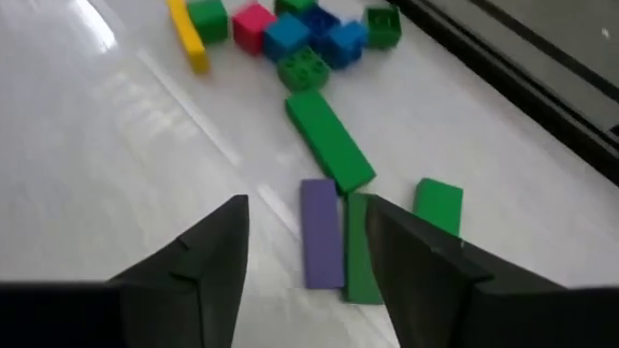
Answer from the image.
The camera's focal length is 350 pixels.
In this picture, the green square brick at <206, 10> is positioned, with respect to the long green block at <341, 159>, to the left.
If the long yellow block at <187, 34> were picked up and set down at the long green block at <341, 159>, it would have traveled across the image to the right.
the on-screen vertical direction for getting the small blue block at <288, 34> to the long green block at <341, 159> is down
To place the long yellow block at <187, 34> at the small blue block at <288, 34>, the robot would have to move it horizontally to the right in the image.
